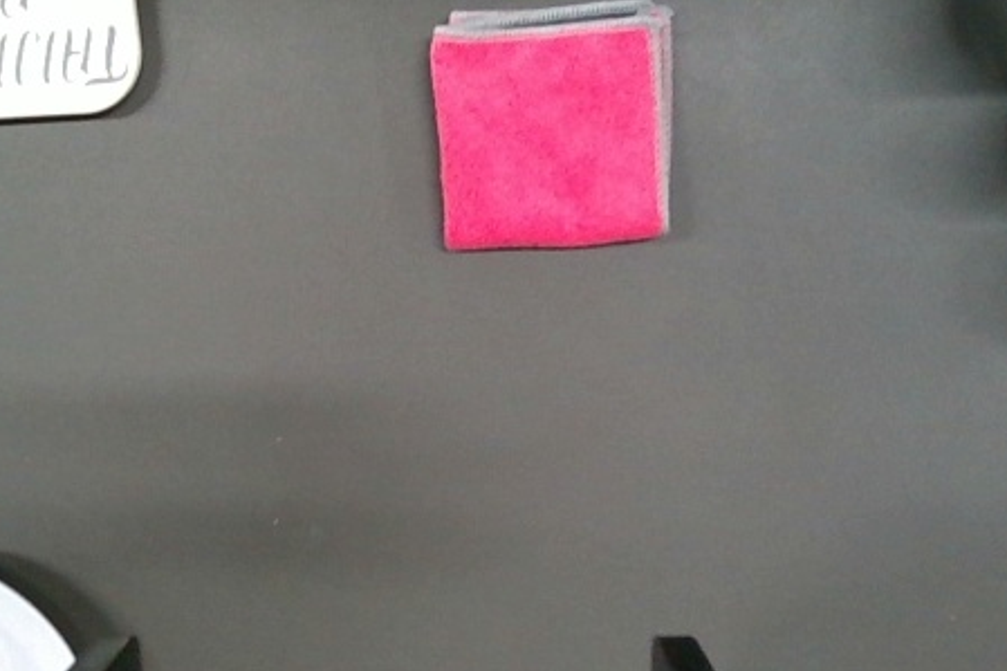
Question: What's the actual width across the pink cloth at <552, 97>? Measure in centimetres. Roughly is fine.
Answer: 12 centimeters

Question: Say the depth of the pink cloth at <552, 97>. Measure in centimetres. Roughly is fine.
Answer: 45 centimeters

